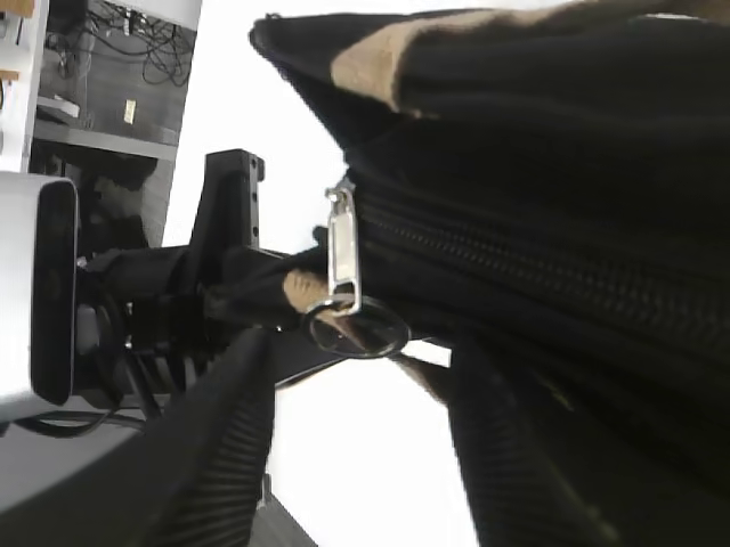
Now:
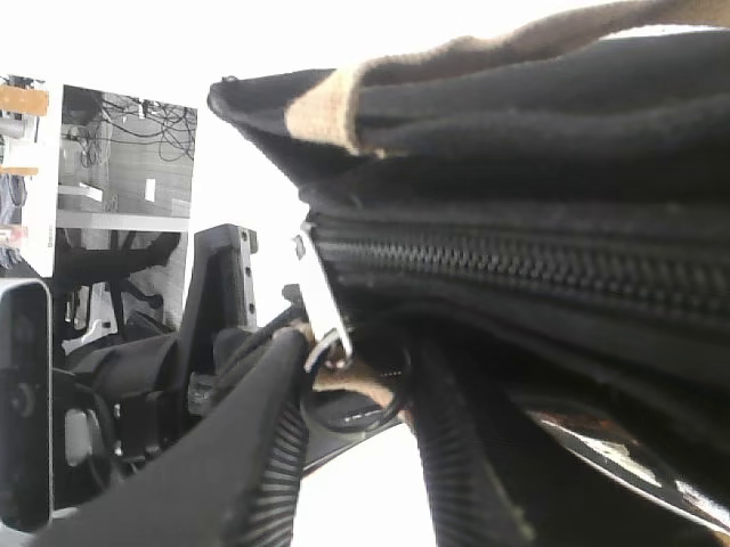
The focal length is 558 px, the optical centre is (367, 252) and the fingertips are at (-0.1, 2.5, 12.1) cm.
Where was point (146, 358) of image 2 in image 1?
[156, 264]
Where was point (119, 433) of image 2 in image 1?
[128, 329]
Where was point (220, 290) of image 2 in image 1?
[228, 210]
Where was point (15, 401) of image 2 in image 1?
[45, 285]
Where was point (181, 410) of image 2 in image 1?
[193, 314]
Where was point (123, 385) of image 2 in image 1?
[134, 286]
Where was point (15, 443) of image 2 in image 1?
[45, 320]
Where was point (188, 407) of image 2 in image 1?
[204, 310]
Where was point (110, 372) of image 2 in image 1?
[119, 273]
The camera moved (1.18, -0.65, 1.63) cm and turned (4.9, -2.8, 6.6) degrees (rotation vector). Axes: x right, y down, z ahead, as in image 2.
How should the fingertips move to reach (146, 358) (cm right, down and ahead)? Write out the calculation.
Match in image 1: (156, 264)
Lens distortion: small
With the camera's turn undone = (156, 264) rotated by (-4.9, 2.8, -6.6) degrees = (191, 334)
Parallax in x = 191 − 146 = 45 px
Pixels from centre = 191 − 367 = -176 px
Depth = (focal length × move right − pixels from centre × move ahead) / parallax = (558 × 1.18 − (-176) × 1.63) / 45 = (658.44 − (-286.88)) / 45 = 945.32 / 45 = 21.0 cm
Right of the camera = (x − centre x) × depth / focal length = (146 − 367) × 21.0 / 558 = -8.3 cm
Down from the camera = (y − centre y) × depth / focal length = (358 − 252) × 21.0 / 558 = 4.0 cm
From the fingertips = (right, down, depth) − fingertips = (-8.3, 4.0, 21.0) − (-0.1, 2.5, 12.1) = (-8.2, 1.5, 8.9) cm
Would the fingertips close on that exact spot? no
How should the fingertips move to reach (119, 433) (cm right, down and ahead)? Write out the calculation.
Match in image 1: (128, 329)
Lens distortion: small
With the camera's turn undone = (128, 329) rotated by (-4.9, 2.8, -6.6) degrees = (169, 402)
Parallax in x = 169 − 119 = 50 px
Pixels from centre = 169 − 367 = -198 px
Depth = (focal length × move right − pixels from centre × move ahead) / parallax = (558 × 1.18 − (-198) × 1.63) / 50 = (658.44 − (-322.74)) / 50 = 981.18 / 50 = 19.6 cm
Right of the camera = (x − centre x) × depth / focal length = (119 − 367) × 19.6 / 558 = -8.7 cm
Down from the camera = (y − centre y) × depth / focal length = (433 − 252) × 19.6 / 558 = 6.4 cm
From the fingertips = (right, down, depth) − fingertips = (-8.7, 6.4, 19.6) − (-0.1, 2.5, 12.1) = (-8.6, 3.9, 7.5) cm
Would the fingertips close on that exact spot? no
